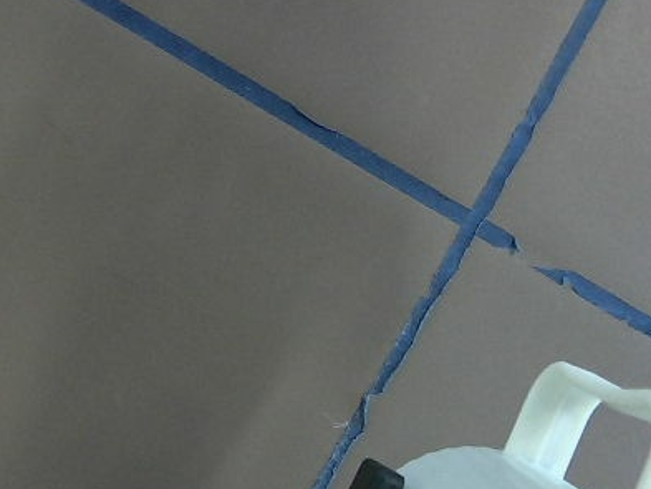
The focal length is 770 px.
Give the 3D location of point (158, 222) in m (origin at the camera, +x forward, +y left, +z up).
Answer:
(0.390, 0.084, 0.011)

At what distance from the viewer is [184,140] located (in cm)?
39.0

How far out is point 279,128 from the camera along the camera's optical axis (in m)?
0.39

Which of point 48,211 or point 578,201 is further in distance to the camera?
point 578,201

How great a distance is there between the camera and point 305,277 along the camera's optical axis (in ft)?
1.30

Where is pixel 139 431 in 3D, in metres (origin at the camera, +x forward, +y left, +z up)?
(0.391, 0.095, -0.096)

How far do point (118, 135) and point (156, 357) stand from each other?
11.2cm

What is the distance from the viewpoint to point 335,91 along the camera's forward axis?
1.300 feet

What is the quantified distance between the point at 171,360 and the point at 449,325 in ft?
0.48

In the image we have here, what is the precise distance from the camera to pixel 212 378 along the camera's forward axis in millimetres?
394

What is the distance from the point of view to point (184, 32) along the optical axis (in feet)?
1.28

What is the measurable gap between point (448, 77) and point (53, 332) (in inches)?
9.37

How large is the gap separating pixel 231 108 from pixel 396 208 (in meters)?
0.10

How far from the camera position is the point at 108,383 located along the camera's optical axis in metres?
0.39

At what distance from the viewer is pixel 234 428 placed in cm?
39.5

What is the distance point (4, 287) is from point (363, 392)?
0.19m

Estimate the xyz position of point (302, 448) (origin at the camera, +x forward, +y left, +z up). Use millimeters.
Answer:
(398, 12, -107)

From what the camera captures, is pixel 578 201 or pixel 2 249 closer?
pixel 2 249

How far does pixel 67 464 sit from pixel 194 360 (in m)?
0.08

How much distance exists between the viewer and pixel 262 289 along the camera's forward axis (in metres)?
0.40
